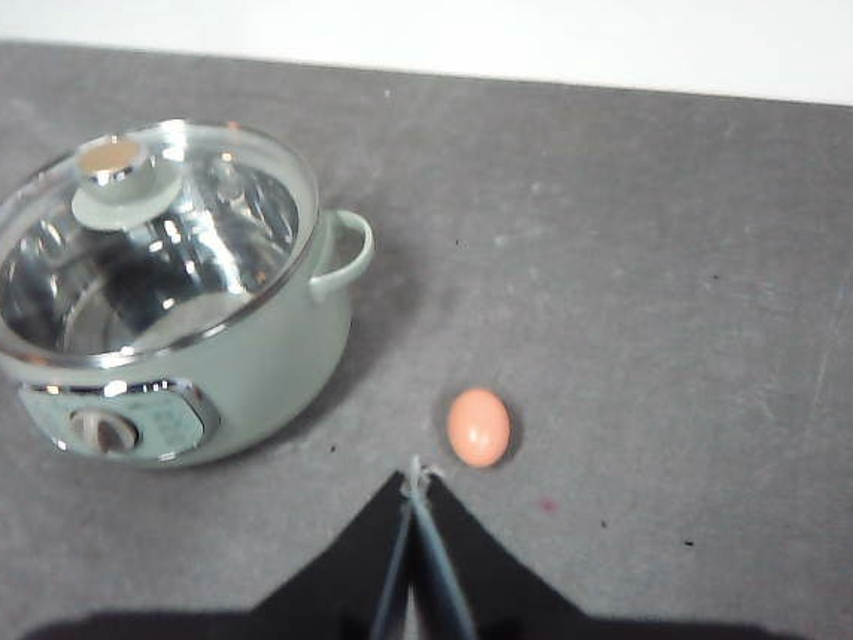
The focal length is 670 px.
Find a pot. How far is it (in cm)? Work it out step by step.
Position in the image: (252, 366)
Opposite edges: (18, 394), (318, 191)
Apparent size = √((318 − 18)² + (394 − 191)²) = 362 px
Actual size ≈ 22.5 cm
Depth = focal length × actual size / apparent size = 670 × 22.5 / 362 = 41.6 cm
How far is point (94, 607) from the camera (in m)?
0.429
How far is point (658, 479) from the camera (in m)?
0.451
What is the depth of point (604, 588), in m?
0.410
